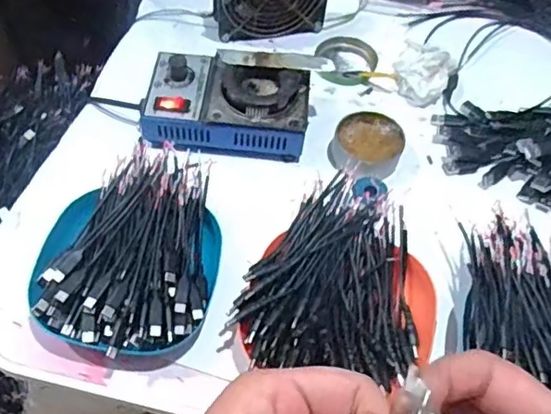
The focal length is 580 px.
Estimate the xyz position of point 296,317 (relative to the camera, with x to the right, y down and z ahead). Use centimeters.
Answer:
(1.4, 7.6, 40.2)

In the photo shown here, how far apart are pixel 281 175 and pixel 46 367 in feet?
0.84

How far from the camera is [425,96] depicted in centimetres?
58.9

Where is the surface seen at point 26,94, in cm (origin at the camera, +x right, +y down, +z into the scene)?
(-36.3, -16.3, 82.9)

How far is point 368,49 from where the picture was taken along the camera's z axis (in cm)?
63.1

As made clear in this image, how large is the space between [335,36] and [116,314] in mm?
398

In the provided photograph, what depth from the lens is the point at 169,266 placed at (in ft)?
1.40

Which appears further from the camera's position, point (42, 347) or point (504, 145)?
point (504, 145)

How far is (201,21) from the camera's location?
25.66 inches

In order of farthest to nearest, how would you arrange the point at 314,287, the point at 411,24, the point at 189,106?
the point at 411,24 → the point at 189,106 → the point at 314,287

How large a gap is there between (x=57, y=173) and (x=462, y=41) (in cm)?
45.3

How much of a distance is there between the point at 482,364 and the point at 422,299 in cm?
21.6

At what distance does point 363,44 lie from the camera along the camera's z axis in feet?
2.09

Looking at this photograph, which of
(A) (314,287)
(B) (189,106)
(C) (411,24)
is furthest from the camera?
(C) (411,24)

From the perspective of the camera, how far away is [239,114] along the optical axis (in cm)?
52.0

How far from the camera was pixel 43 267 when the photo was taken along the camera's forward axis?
435 mm

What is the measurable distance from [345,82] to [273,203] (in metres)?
0.17

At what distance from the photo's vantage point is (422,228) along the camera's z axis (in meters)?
0.52

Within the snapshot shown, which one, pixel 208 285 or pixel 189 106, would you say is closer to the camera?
pixel 208 285

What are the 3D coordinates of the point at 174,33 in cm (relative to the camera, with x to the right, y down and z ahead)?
(-11.1, -19.0, 63.3)

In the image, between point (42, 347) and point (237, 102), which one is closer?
point (42, 347)

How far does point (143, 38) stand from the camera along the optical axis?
0.62m

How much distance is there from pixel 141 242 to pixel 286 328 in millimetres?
127
